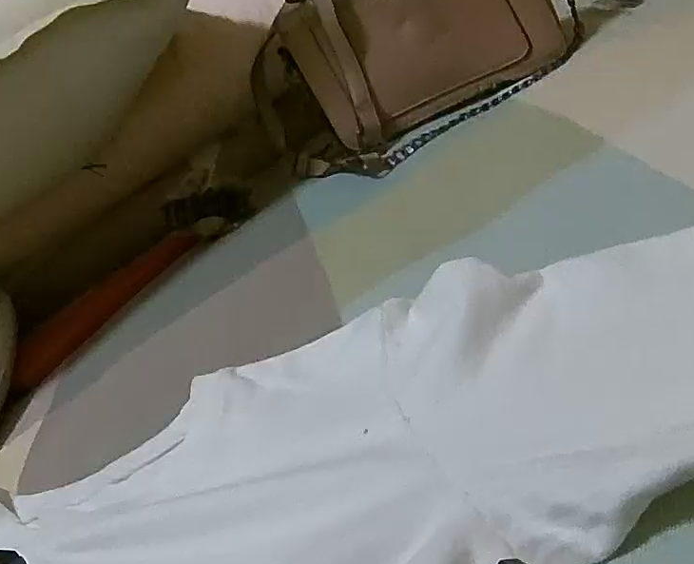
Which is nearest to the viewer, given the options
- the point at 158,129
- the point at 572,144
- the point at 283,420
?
the point at 283,420

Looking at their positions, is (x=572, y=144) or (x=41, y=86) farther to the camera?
(x=41, y=86)

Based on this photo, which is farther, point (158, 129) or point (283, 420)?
point (158, 129)

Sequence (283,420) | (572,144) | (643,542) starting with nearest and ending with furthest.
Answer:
(643,542)
(283,420)
(572,144)

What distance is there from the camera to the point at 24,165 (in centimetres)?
56.2

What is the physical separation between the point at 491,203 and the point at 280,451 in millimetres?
179

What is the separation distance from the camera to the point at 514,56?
50.2 cm

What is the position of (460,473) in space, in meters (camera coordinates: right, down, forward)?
(0.037, 0.059, 0.218)

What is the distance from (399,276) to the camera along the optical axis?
36.2 centimetres

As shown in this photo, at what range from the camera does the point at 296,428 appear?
0.939 feet

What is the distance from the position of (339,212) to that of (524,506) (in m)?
0.32

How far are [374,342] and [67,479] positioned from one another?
0.21m

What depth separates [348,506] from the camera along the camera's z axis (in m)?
0.23

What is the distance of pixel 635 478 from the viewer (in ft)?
0.56

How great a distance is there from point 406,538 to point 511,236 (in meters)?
0.18

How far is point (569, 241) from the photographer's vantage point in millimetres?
304

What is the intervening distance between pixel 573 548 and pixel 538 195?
0.21 metres

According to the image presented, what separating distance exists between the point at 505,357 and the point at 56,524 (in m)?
0.23

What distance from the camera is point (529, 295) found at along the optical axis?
0.933 feet

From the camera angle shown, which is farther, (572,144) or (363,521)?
(572,144)

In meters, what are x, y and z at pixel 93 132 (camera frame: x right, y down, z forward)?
(-0.220, -0.138, 0.597)

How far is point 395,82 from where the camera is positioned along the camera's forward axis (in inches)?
20.98

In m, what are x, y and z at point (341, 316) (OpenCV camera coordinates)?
(-0.003, 0.017, 0.361)
